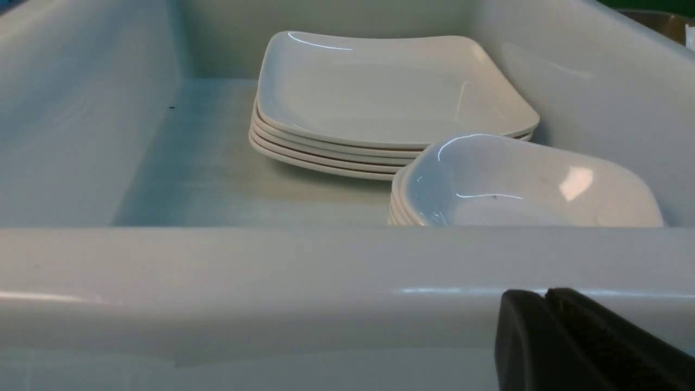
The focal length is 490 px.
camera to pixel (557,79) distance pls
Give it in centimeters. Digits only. 39.1
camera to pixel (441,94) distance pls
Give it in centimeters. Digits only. 46.6
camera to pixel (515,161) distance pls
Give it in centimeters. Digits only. 29.4
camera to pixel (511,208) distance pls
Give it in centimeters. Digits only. 28.8
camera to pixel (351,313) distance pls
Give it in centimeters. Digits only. 11.6
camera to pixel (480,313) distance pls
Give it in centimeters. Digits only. 11.7
